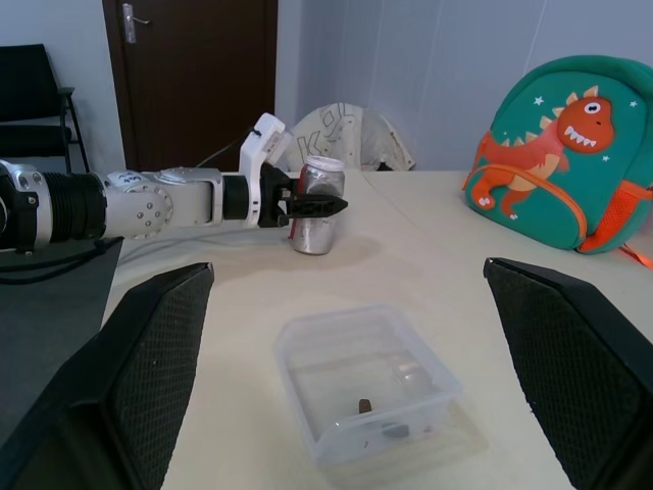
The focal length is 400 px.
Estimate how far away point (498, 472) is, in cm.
26.0
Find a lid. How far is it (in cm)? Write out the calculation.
Pixel: (324, 163)
Edge pixels: (305, 159), (343, 167)
Span in the image = √((343 - 305)² + (167 - 159)²) = 39 px
Physical span ≈ 4.4 cm
Distance = focal length × physical span / span in the image = 400 × 4.4 / 39 = 45.1 cm
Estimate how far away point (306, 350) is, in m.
0.339
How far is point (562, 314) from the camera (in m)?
0.073
